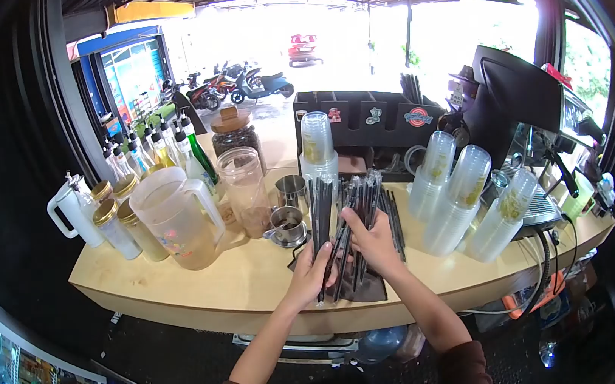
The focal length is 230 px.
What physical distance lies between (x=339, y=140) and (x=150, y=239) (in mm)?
559

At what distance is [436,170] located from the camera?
0.456m

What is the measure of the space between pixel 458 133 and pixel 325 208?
487 millimetres

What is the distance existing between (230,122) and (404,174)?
0.528 m

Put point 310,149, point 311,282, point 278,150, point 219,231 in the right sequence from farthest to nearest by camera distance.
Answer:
point 278,150
point 310,149
point 219,231
point 311,282

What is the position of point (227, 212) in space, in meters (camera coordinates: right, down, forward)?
(-0.223, 0.056, 0.625)

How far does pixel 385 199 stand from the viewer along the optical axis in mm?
592

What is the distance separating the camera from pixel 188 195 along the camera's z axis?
0.401m

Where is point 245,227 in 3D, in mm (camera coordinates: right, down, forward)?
(-144, 82, 525)

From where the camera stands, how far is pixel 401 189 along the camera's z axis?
64.4 cm

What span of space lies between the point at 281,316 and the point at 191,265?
0.304 m

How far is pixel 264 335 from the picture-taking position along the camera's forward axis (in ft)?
1.038

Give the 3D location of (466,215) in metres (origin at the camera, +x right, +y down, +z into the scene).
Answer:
(0.327, 0.041, 0.394)

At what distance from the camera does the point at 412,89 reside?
1.850 ft

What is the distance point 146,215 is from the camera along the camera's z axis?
351mm

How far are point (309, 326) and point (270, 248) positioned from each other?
0.209 metres

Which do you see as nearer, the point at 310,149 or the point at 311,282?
the point at 311,282

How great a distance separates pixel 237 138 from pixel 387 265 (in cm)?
50.9

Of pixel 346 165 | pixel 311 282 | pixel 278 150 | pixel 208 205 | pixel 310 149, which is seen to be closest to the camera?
pixel 311 282

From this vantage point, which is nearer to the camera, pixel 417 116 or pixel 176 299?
pixel 176 299

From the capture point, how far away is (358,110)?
1.917 ft

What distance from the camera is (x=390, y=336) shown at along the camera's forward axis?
84.3 cm
